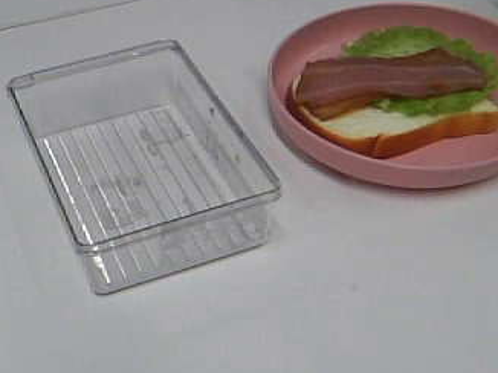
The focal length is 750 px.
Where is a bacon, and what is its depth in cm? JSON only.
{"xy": [431, 72], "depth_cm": 56.2}
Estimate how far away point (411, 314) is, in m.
0.458
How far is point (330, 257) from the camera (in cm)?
49.2
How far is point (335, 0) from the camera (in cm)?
70.1
